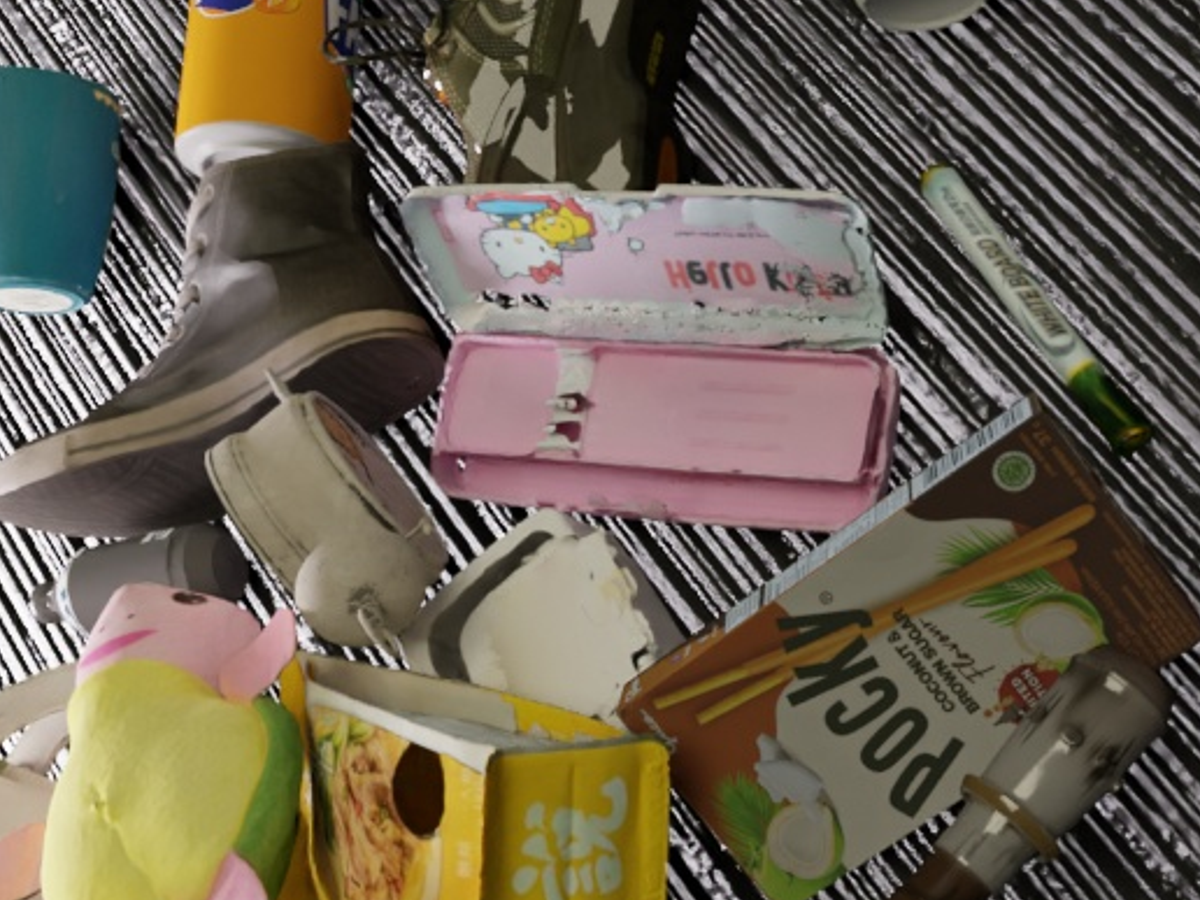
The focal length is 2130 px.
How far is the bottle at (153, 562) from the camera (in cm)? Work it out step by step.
Edge pixels: (31, 602), (244, 555)
Physical span ≈ 10.1 cm
Span in pixels = √((244 − 31)² + (602 − 555)²) = 218 px
Distance from the camera = focal length × physical span ÷ span in pixels = 2130 × 10.1 ÷ 218 = 98.7 cm
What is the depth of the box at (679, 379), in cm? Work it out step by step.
Edge pixels: (443, 382), (896, 382)
Physical span ≈ 18.2 cm
Span in pixels = 896 − 443 = 453 px
Distance from the camera = focal length × physical span ÷ span in pixels = 2130 × 18.2 ÷ 453 = 85.6 cm
